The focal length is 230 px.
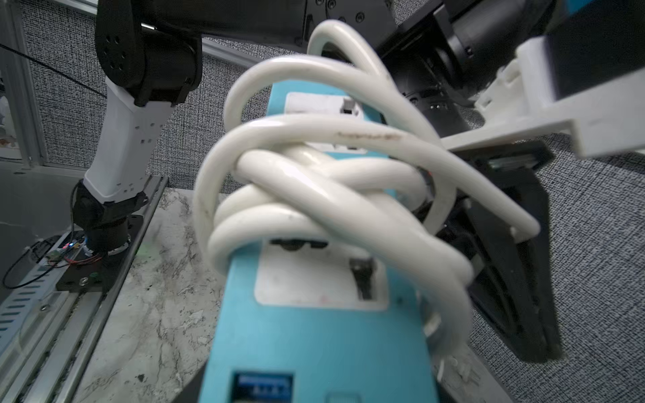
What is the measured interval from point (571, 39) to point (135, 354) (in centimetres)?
51.2

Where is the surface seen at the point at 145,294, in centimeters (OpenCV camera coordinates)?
(-31.0, 16.9, 41.2)

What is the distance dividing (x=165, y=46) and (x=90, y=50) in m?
0.545

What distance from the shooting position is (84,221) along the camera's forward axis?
390 mm

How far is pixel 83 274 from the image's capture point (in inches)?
15.67

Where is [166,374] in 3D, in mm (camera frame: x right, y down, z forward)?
(-214, 240, 324)

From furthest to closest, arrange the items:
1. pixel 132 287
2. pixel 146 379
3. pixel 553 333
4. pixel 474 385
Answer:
pixel 474 385
pixel 132 287
pixel 146 379
pixel 553 333

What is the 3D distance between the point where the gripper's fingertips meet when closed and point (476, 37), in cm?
16.7

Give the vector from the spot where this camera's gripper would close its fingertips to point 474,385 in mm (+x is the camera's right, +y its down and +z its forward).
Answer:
(325, 313, 369)

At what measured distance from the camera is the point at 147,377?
12.41 inches

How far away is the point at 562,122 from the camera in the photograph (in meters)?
0.078

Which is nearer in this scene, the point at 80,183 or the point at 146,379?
the point at 146,379

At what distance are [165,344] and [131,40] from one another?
0.391 metres

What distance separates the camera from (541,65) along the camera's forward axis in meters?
0.084

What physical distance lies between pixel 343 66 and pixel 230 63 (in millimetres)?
743

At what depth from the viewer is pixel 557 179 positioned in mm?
467

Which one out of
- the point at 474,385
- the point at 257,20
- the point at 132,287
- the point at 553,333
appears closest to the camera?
the point at 553,333

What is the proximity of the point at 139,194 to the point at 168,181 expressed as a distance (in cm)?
39.6

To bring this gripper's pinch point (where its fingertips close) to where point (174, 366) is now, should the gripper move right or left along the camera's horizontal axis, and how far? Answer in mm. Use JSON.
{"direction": "left", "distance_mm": 214}

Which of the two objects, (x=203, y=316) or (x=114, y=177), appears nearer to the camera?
(x=114, y=177)

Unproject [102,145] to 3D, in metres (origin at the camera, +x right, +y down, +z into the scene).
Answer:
(-0.294, -0.065, 0.312)

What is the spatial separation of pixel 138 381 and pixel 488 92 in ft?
1.567

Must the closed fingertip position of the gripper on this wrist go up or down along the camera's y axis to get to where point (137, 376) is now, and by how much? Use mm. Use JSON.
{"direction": "down", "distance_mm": 185}

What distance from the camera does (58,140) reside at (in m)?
0.626

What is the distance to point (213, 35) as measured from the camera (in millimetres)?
214

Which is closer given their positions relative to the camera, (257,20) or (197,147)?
(257,20)

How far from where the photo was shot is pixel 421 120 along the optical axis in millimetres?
70
